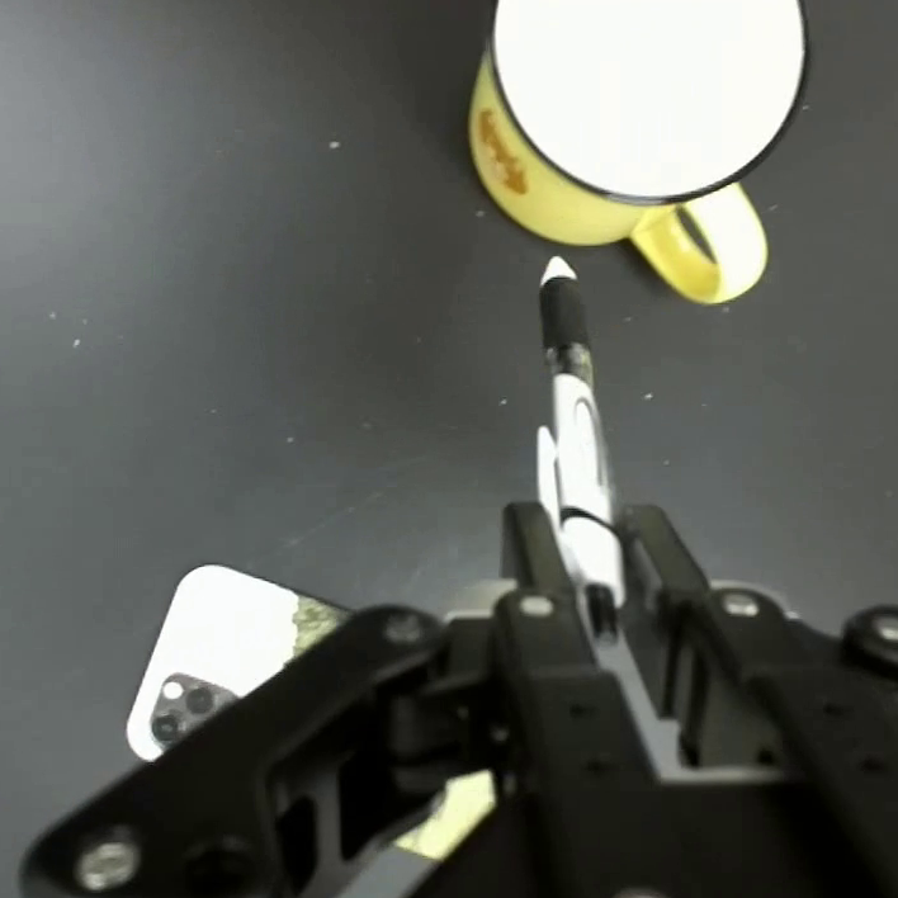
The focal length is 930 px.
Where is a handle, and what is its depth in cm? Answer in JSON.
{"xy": [713, 274], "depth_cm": 34.5}
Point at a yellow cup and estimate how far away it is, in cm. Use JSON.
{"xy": [577, 217], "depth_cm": 31.4}
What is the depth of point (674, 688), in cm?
13.7
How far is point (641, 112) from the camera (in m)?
0.267
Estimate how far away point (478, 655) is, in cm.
12.5
